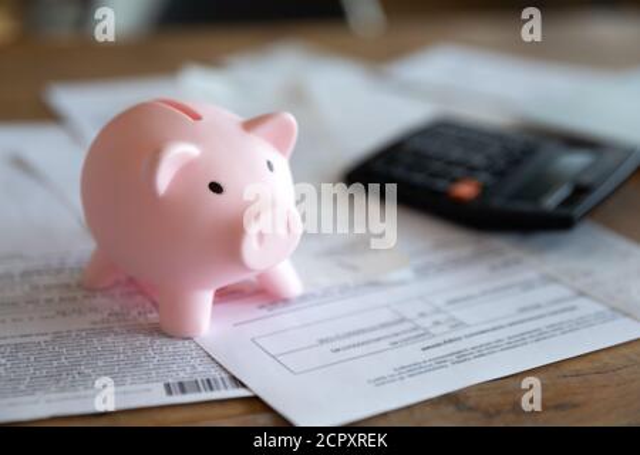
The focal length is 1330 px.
Query: Compute the real length of the piggy bank ear at pixel (168,164). Report lengths in mm.
Result: roughly 27 millimeters
Query: What depth does the camera see the piggy bank ear at pixel (168,164) at in mm?
Result: roughly 625 millimeters
Query: depth from camera for the barcode on document at pixel (201,386)
Report lengths in mm.
Result: roughly 614 millimeters
Query: What is the real-world size of the piggy bank snout at pixel (270,238) at its longest in mm?
Result: roughly 36 millimeters
Query: Is the pink piggy bank at pixel (189,205) more than 60 millimeters wide, edge to edge? Answer yes or no.
Result: yes
Query: Need to know how long the barcode on document at pixel (201,386) is before moving on. Report lengths in mm.
Result: roughly 36 millimeters
Query: What's the camera's distance to the pink piggy bank at pixel (189,205) in mm?
Result: roughly 628 millimeters
